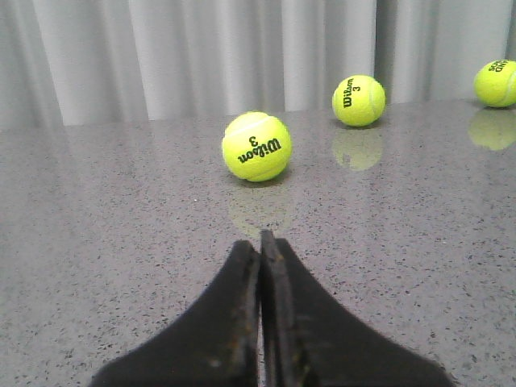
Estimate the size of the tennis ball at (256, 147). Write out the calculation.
True size ≈ 6.5 cm
Edge pixels: (256, 111), (256, 181)
Size in pixels = 181 - 111 = 70 px
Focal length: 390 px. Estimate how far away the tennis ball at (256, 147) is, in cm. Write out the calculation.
Distance = focal length × true size / size in pixels = 390 × 6.5 / 70 = 36.2 cm
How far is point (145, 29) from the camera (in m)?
0.595
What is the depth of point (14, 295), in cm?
25.5
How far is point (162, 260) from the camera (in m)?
0.277
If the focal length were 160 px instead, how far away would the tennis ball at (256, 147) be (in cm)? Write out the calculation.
Distance = focal length × true size / size in pixels = 160 × 6.5 / 70 = 14.9 cm
